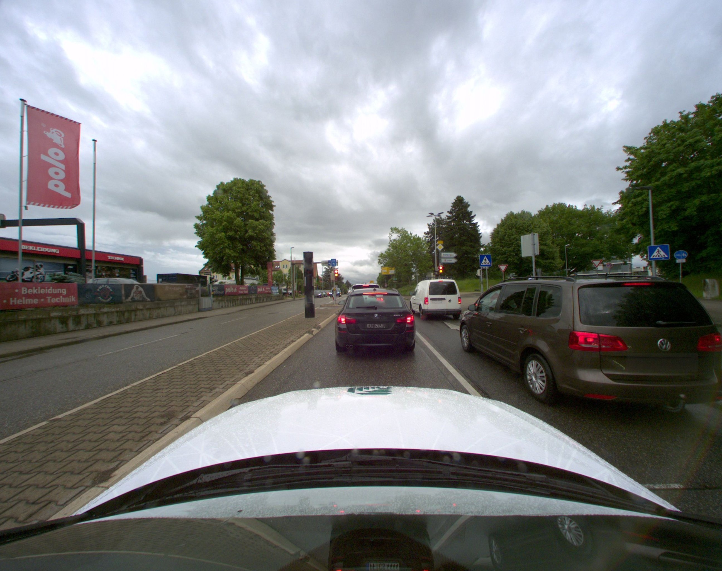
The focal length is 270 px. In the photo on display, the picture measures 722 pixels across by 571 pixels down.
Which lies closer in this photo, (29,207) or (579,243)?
(29,207)

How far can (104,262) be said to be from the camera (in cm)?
3016

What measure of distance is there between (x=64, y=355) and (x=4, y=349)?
9.99 ft

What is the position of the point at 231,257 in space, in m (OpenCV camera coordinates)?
(-17.43, -3.39, 34.97)

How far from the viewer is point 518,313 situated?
4.08 m

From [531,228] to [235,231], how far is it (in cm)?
5019

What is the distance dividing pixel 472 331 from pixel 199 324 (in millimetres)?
13131

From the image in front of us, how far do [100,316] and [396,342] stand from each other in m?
14.9

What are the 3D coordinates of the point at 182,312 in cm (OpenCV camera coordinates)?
(-1245, 192, 1835)

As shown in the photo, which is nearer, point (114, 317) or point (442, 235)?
point (114, 317)

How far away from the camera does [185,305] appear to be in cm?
1872

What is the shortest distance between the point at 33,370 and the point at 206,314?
44.8 feet

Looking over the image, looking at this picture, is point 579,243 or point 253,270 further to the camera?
point 579,243

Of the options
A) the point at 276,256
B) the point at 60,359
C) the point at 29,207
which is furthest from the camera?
the point at 276,256

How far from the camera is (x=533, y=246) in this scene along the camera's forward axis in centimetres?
3736

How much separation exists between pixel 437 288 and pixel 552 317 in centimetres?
845

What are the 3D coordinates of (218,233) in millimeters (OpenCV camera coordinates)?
(-18952, -6342, 34729)

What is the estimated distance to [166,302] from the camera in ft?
56.1

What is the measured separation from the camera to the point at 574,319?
12.1 ft

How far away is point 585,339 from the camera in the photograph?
2.96 m

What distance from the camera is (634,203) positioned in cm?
2050

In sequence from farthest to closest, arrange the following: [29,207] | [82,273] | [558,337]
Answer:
[82,273] → [29,207] → [558,337]

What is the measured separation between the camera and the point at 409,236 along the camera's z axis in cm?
5726
